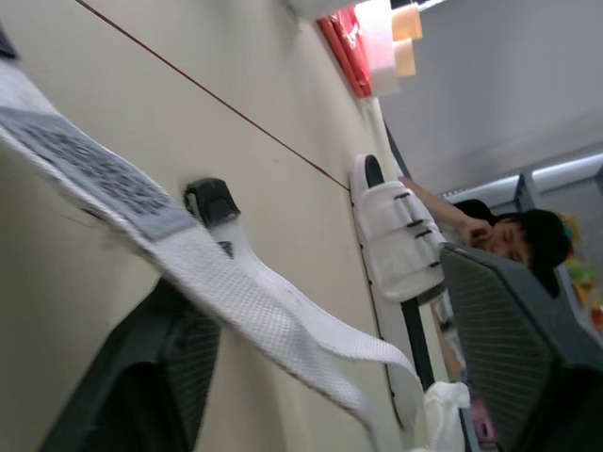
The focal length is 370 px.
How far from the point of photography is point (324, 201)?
0.982 feet

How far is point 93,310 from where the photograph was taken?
0.096 meters

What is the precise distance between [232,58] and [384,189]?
182 millimetres

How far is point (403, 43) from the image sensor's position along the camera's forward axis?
1.901 ft

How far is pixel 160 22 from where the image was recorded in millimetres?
162

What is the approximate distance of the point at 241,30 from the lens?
237 mm

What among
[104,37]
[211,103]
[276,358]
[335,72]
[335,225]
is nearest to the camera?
[276,358]

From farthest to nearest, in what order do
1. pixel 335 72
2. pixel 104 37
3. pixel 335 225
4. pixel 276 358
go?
pixel 335 72, pixel 335 225, pixel 104 37, pixel 276 358

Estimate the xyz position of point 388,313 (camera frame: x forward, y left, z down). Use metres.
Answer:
(0.325, -0.075, 0.075)

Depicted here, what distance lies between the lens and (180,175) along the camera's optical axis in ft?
0.486

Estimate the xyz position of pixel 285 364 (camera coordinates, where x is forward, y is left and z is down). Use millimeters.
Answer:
(67, 3, 25)

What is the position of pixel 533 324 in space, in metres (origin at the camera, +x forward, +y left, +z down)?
(0.062, -0.039, 0.016)

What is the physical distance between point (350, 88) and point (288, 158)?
34.9 cm

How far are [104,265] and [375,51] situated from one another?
0.540 m

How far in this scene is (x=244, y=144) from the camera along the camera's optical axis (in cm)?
20.3

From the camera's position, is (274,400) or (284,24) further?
(284,24)

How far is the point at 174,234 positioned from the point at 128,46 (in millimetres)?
107

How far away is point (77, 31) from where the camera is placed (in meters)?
0.119

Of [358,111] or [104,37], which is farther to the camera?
[358,111]

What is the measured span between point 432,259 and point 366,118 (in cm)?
36.7

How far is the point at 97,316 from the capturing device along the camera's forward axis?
9.6 centimetres

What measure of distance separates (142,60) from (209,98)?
0.141ft

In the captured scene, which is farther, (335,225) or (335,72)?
(335,72)
